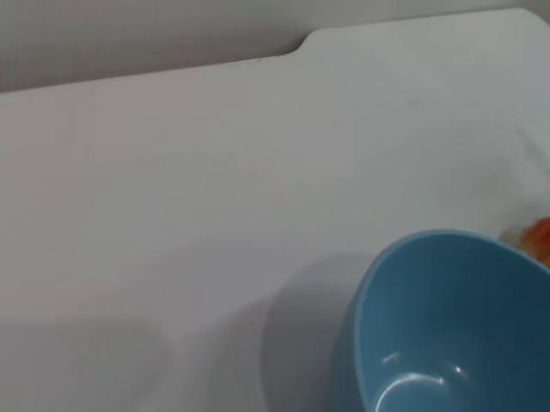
> Is the surface at (173, 250) more in the foreground than the surface at (160, 106)? Answer yes or no.
Yes
> Compared with the surface at (47, 49), is the surface at (294, 36) farther from the camera? Answer yes or no.
Yes
> Tell me the distance from the viewpoint to the surface at (490, 172).
About 16.4 inches
> distance from camera to the surface at (477, 372)?
About 10.7 inches
> Checking: how far is the surface at (303, 70) from my camera right now?
About 16.3 inches
